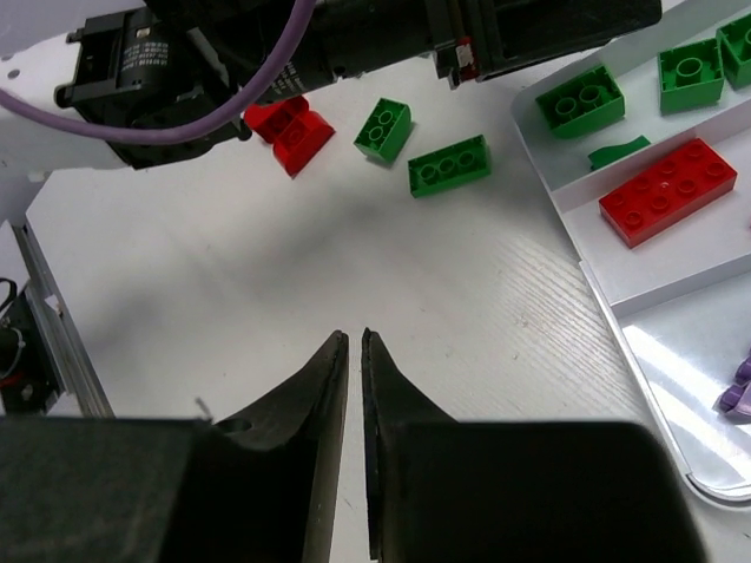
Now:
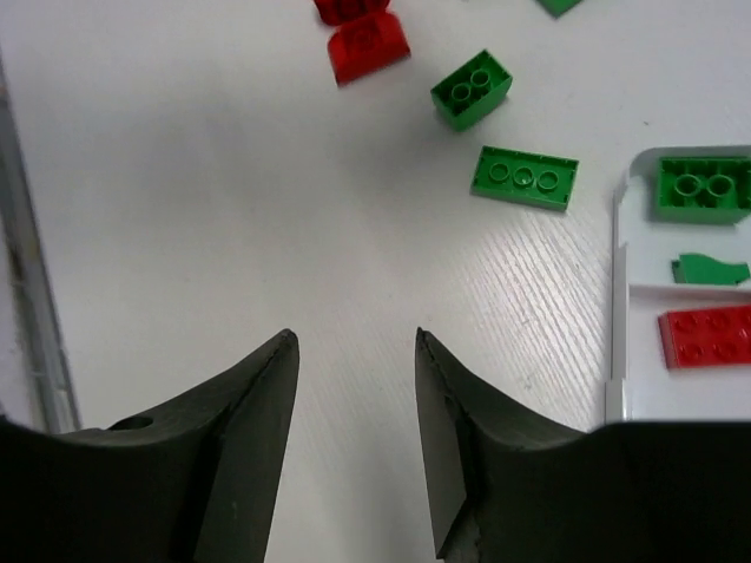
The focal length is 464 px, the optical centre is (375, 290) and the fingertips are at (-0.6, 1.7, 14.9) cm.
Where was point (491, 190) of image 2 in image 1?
[427, 188]
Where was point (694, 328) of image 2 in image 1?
[625, 200]
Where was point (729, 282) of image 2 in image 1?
[632, 151]
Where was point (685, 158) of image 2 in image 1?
[554, 89]
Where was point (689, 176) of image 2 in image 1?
[564, 99]
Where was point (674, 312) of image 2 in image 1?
[603, 197]
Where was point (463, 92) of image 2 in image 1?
[378, 132]
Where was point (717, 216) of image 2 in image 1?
[603, 115]
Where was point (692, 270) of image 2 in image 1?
[601, 160]
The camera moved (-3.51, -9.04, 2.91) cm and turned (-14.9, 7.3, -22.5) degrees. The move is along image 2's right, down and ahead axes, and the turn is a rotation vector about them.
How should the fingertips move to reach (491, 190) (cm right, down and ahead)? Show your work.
Same point in image 1: (427, 188)
Lens distortion: small
With the camera's turn undone = (427, 188) rotated by (14.9, -7.3, 22.5) degrees = (433, 75)
Disparity in y = 75 - 190 = -115 px
Pixels from centre = 75 - 290 = -215 px
Depth = (focal length × move down - pixels from centre × move ahead) / disparity = (464 × (-9.04) - (-215) × 2.91) / (-115) = (-4194.56 - (-625.65)) / (-115) = -3568.91 / (-115) = 31.0 cm
Right of the camera = (x - centre x) × depth / focal length = (491 - 375) × 31.0 / 464 = 7.8 cm
Down from the camera = (y - centre y) × depth / focal length = (190 - 290) × 31.0 / 464 = -6.7 cm
From the fingertips = (right, down, depth) - fingertips = (7.8, -6.7, 31.0) - (-0.6, 1.7, 14.9) = (8.4, -8.4, 16.1) cm
Between the fingers? no
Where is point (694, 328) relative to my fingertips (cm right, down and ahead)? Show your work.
Same point in image 1: (625, 200)
Lens distortion: small
With the camera's turn undone = (625, 200) rotated by (14.9, -7.3, 22.5) degrees = (604, 174)
Disparity in y = 174 - 328 = -154 px
Pixels from centre = 174 - 290 = -116 px
Depth = (focal length × move down - pixels from centre × move ahead) / disparity = (464 × (-9.04) - (-116) × 2.91) / (-154) = (-4194.56 - (-337.56)) / (-154) = -3857 / (-154) = 25.0 cm
Right of the camera ≈ 17.5 cm
Down from the camera ≈ 2.1 cm
From the fingertips = (right, down, depth) - fingertips = (17.5, 2.1, 25.0) - (-0.6, 1.7, 14.9) = (18.1, 0.4, 10.1) cm
Between the fingers? no
